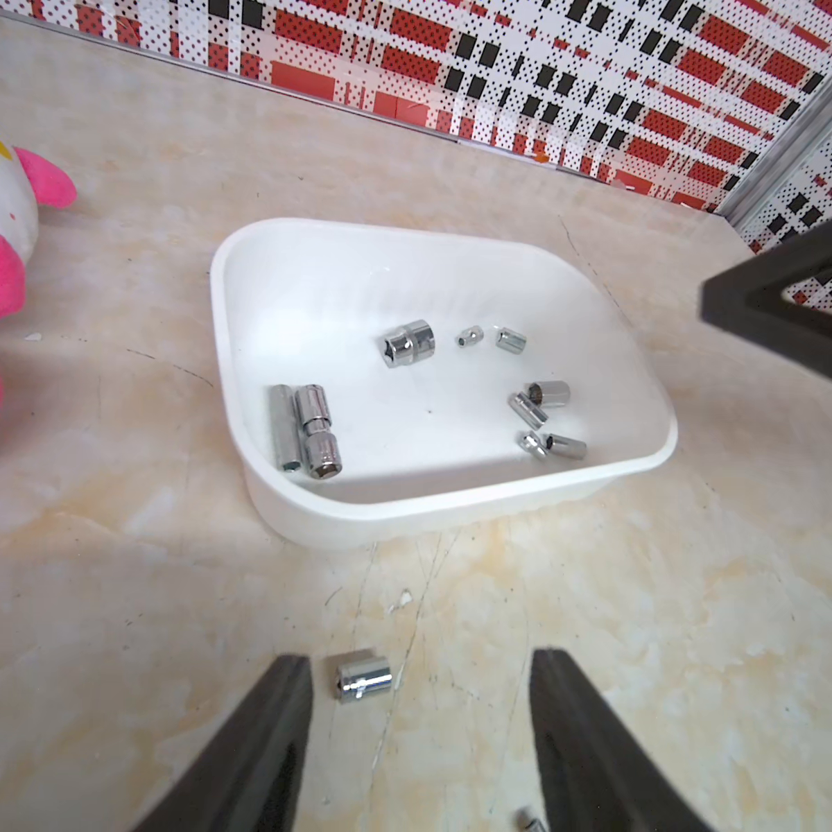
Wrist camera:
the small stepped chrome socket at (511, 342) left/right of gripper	Right.
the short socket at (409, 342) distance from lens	29.4 cm.
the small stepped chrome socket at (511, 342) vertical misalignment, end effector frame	Down: 2.7 cm.
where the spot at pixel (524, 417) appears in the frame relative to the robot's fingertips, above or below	Above.
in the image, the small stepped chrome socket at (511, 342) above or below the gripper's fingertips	Above.
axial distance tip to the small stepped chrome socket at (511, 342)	27.0 cm.
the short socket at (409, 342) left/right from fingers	Left: 0.6 cm.
